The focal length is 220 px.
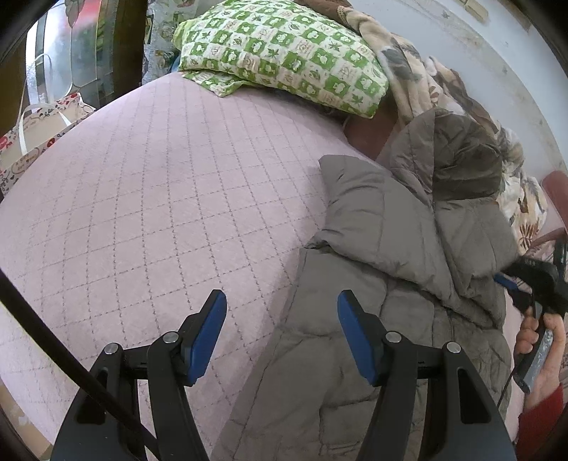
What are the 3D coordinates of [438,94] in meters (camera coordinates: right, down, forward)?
(0.407, -0.371, 0.366)

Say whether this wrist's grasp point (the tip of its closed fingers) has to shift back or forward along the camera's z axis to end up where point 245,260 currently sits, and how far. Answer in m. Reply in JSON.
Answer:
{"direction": "forward", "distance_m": 0.095}

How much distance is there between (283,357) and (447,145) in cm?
48.5

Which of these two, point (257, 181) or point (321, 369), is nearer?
point (321, 369)

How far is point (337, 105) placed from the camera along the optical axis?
0.398 m

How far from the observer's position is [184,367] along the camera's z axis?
0.061 metres

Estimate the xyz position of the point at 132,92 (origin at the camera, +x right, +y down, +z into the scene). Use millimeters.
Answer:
(-372, -358, 353)

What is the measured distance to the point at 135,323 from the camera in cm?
15.0

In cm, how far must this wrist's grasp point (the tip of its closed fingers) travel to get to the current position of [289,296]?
6.8

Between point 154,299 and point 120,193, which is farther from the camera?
point 120,193

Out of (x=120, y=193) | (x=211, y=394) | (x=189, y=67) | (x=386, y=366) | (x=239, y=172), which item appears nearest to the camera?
(x=386, y=366)

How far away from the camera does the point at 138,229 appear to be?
0.658 feet

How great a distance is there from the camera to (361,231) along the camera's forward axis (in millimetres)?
227

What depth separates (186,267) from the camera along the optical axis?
19.8 centimetres

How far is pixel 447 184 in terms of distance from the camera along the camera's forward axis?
1.267ft

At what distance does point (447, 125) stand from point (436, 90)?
167 mm

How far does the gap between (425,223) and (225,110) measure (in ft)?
1.359

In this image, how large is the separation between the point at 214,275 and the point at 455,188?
0.522 m

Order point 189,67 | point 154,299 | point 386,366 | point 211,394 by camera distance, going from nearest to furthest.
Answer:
point 386,366 → point 211,394 → point 154,299 → point 189,67

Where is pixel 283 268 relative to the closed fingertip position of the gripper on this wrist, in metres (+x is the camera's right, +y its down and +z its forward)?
(0.001, 0.000, 0.105)

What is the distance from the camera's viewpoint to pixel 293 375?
0.143 m

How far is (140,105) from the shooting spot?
0.324 meters

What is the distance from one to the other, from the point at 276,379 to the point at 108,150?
0.380 m

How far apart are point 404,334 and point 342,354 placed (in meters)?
0.087

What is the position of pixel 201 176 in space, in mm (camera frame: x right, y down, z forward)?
(-109, -81, 270)

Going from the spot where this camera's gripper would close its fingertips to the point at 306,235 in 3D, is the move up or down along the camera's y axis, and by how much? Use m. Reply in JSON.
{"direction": "up", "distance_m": 0.036}

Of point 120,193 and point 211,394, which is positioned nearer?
point 211,394
